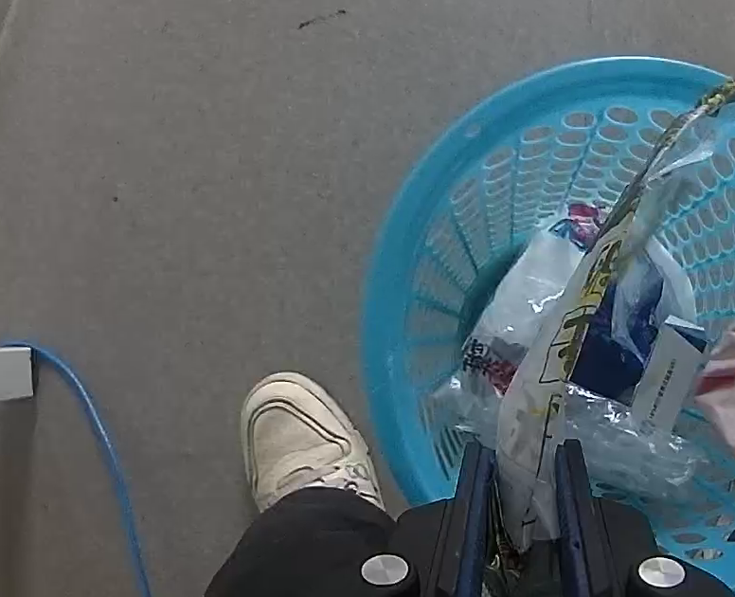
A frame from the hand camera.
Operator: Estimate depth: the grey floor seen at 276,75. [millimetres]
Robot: 519 millimetres, roughly.
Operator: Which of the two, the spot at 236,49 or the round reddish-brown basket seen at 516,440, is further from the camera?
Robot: No round reddish-brown basket in view, so I can't say.
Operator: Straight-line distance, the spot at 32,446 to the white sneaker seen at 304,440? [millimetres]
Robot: Roughly 336 millimetres.
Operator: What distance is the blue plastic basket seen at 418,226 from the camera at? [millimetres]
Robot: Roughly 250 millimetres.
